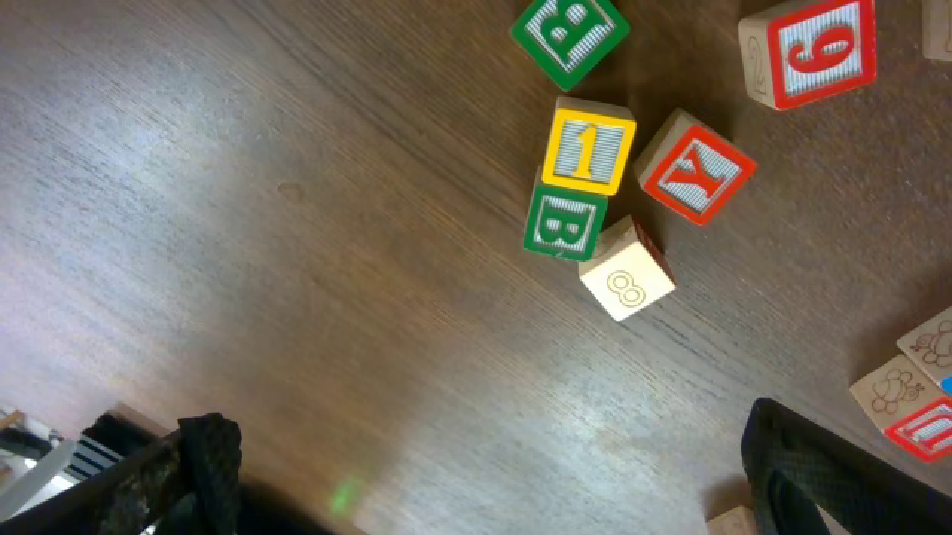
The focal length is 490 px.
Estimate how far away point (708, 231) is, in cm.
22.2
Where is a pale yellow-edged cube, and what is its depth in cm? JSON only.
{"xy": [626, 277], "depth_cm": 20.7}
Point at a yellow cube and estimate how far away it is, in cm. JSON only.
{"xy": [592, 125], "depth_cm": 18.0}
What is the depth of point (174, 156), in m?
0.252
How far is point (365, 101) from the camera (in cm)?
22.1
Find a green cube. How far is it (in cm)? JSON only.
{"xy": [567, 210], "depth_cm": 19.7}
